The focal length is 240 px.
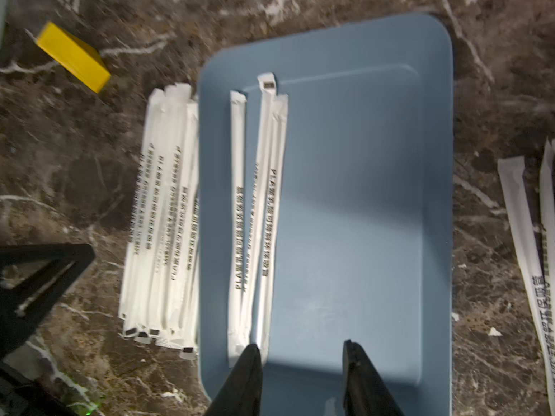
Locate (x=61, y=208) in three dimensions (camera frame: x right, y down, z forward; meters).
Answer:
(-0.262, 0.001, 0.323)

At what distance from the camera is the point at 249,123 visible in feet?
0.75

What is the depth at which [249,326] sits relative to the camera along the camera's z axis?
22.0 centimetres

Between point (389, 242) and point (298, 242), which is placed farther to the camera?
point (298, 242)

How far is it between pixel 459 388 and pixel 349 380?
0.17m

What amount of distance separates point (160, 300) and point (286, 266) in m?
0.14

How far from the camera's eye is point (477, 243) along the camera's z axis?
0.17 meters

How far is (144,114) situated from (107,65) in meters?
0.08

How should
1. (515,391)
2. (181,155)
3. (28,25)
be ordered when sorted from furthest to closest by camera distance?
(28,25)
(181,155)
(515,391)

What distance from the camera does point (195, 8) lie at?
0.860 feet

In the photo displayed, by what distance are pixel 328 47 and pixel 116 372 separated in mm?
377

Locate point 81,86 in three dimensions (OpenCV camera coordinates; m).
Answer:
(-0.230, -0.134, 0.314)

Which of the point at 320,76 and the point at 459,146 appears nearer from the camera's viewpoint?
the point at 459,146

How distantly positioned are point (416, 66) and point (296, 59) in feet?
0.31

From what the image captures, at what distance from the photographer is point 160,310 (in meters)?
0.26

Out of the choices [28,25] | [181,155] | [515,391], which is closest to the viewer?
[515,391]

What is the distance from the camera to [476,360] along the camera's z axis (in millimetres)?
167

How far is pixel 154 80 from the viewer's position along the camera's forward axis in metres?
0.28

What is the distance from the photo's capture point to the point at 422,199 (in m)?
0.18

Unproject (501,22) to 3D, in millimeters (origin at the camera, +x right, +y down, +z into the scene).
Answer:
(168, -130, 168)

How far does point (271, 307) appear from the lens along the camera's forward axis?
0.22m

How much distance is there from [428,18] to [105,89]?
330 millimetres

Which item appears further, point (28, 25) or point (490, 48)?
point (28, 25)
